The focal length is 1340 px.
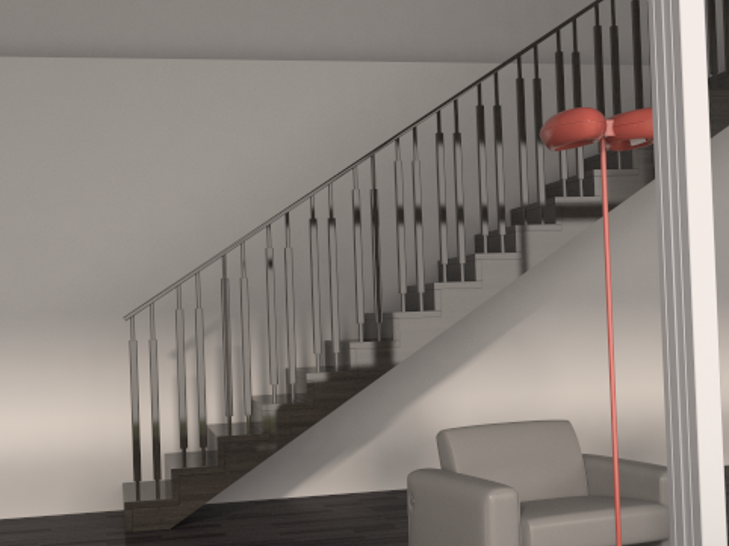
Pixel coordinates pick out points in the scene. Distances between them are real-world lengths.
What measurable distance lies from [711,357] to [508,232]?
607 cm

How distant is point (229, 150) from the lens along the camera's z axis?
9230 millimetres

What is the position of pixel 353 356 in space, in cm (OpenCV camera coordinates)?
(-7, 51, 833)

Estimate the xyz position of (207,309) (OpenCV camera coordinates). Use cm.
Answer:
(-105, 25, 916)

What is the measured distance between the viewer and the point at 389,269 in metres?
9.40

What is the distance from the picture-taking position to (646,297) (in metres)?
9.76

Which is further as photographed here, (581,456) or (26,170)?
(26,170)

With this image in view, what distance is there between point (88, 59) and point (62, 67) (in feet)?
0.57

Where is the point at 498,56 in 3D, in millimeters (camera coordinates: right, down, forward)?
(1070, -1726, 10652)

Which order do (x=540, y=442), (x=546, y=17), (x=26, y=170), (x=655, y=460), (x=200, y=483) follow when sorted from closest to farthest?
(x=540, y=442) < (x=200, y=483) < (x=26, y=170) < (x=655, y=460) < (x=546, y=17)

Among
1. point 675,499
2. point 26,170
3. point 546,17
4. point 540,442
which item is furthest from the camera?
point 546,17

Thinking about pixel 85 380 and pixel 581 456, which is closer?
pixel 581 456

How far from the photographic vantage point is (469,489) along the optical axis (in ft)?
17.4

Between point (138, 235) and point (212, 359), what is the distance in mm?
964

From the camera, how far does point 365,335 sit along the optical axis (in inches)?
366

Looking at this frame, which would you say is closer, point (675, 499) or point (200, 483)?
point (675, 499)

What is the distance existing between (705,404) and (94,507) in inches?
273

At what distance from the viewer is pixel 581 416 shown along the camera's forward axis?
31.6ft

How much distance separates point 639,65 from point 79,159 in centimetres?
375

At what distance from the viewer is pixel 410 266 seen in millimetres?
9432

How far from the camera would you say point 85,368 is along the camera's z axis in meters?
9.01

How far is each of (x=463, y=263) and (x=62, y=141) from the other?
278 centimetres

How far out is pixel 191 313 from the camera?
30.0ft
